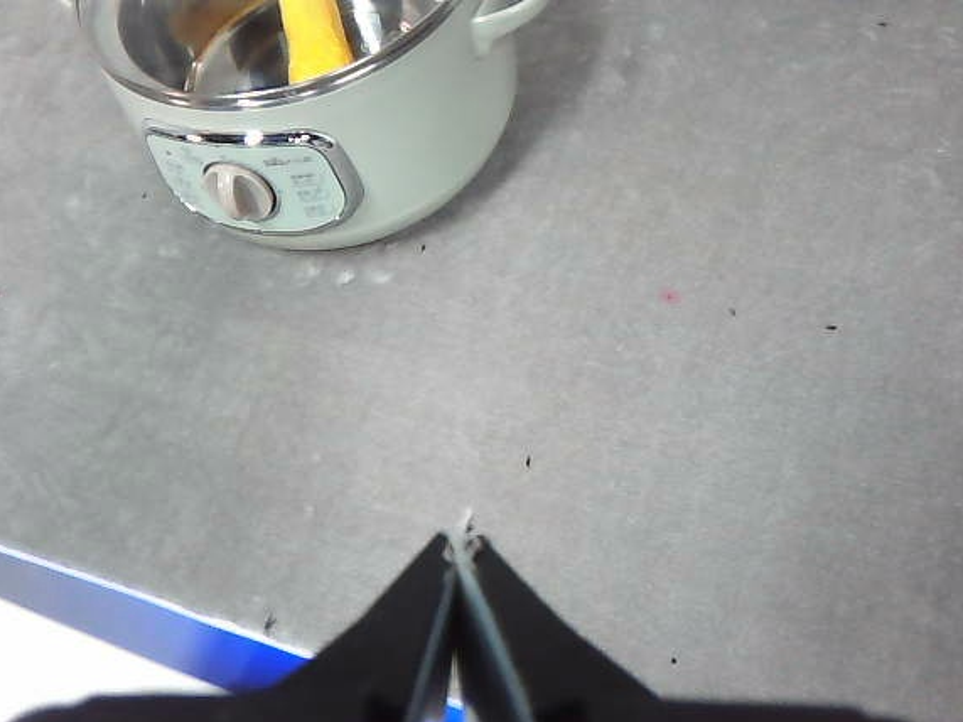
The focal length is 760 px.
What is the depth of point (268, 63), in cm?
51.5
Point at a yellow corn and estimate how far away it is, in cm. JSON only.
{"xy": [319, 46], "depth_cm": 47.1}
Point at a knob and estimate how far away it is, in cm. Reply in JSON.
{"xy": [236, 186], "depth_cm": 40.8}
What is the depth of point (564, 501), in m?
0.40
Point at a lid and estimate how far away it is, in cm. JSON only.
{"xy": [213, 54], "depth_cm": 49.4}
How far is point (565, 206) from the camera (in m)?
0.48
